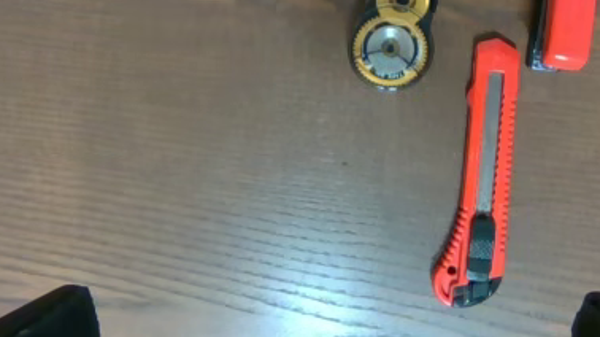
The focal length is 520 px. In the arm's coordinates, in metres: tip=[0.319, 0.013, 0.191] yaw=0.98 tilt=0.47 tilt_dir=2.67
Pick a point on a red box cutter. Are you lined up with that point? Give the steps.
Red box cutter: at (473, 259)
Where the gripper would land: (351, 196)
Error right in the picture ≈ 0.067 m
Error up in the picture ≈ -0.032 m
Picture right, in the arm's axes = (cos(yaw), sin(yaw)) = (cos(0.98), sin(0.98)) = (0.557, 0.830)
Picture up, in the arm's axes = (-sin(yaw), cos(yaw)) = (-0.830, 0.557)
Move = error right · picture right + error up · picture up = 0.067 · (0.557, 0.830) + (-0.032) · (-0.830, 0.557) = (0.064, 0.038) m
Goal = tip + move = (0.319, 0.013) + (0.064, 0.038) = (0.383, 0.051) m
Distance to move = √(0.064² + 0.038²) = 0.074 m
Lined up (within 0.02 m)? 0.074 ≥ 0.02, so no
